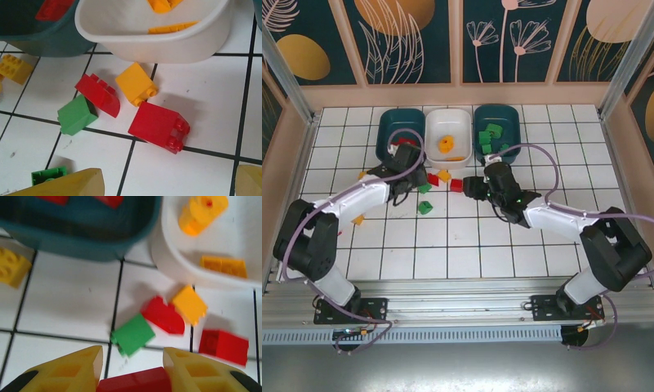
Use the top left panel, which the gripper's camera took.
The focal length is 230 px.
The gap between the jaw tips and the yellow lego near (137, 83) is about 6.3 inches.
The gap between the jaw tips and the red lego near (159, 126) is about 4.1 inches.
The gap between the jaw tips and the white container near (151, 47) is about 5.6 inches.
